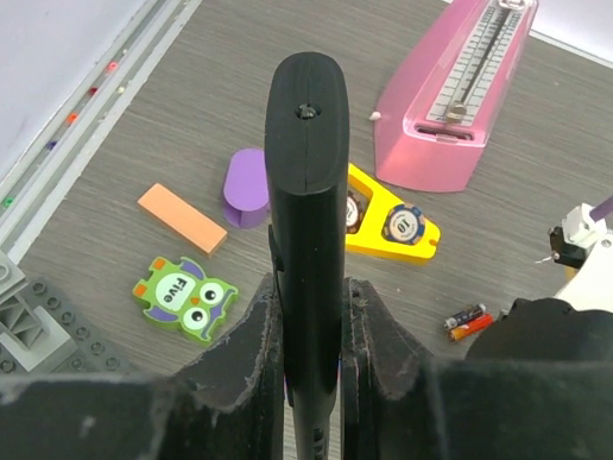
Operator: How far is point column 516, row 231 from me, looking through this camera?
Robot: Around 49.9 cm.
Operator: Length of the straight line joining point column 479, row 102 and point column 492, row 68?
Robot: Around 3.5 cm.
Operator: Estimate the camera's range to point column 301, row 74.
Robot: Around 9.4 cm.
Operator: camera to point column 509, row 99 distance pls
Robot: Around 58.6 cm.
